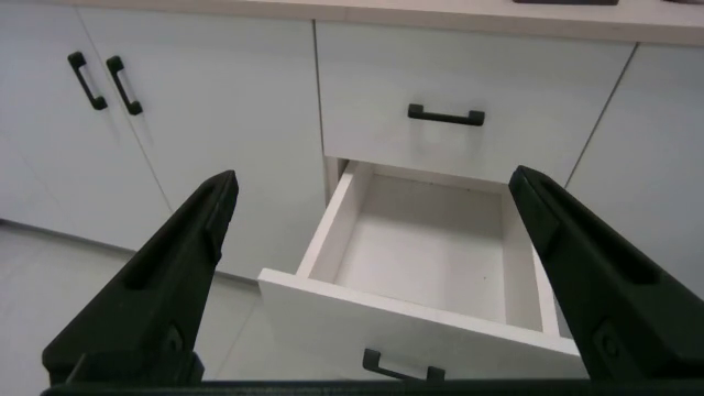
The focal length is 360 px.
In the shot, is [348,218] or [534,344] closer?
[534,344]

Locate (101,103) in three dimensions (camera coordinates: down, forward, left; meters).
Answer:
(-0.181, 0.646, 0.446)

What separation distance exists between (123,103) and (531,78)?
662 mm

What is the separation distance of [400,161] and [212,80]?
32.1cm

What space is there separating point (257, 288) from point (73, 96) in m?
0.595

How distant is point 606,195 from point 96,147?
3.048 ft

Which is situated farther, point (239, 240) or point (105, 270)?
point (105, 270)

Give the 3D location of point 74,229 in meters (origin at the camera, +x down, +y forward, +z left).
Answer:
(0.066, 0.980, 0.750)

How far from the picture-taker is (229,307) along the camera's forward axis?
3.123 feet

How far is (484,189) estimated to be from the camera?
771 mm

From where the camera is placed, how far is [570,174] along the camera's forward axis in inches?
20.37

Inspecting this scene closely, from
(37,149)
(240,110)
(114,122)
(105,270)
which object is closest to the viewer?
(240,110)

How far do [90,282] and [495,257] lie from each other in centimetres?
106.6

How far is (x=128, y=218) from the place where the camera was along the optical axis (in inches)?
34.44

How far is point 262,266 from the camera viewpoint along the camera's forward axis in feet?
2.795

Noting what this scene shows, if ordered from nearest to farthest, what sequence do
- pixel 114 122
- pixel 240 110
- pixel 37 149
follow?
pixel 240 110 → pixel 114 122 → pixel 37 149

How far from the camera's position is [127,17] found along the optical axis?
533 millimetres

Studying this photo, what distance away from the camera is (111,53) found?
1.912ft

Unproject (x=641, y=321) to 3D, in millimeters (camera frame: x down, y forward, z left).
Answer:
(24, 73, -59)

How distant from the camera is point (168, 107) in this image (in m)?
0.623

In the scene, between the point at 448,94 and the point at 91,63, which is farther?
the point at 91,63

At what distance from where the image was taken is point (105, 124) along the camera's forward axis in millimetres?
693

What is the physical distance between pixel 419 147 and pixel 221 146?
351 mm
